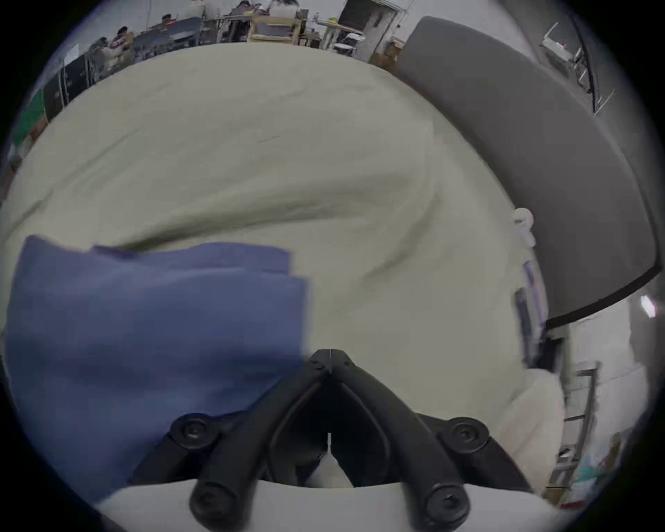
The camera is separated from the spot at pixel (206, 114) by 0.18 m.
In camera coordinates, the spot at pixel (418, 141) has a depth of 0.30 m.
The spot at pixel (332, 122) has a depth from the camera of 0.23 m.
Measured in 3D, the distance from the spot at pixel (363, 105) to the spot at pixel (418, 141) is 0.13 m.
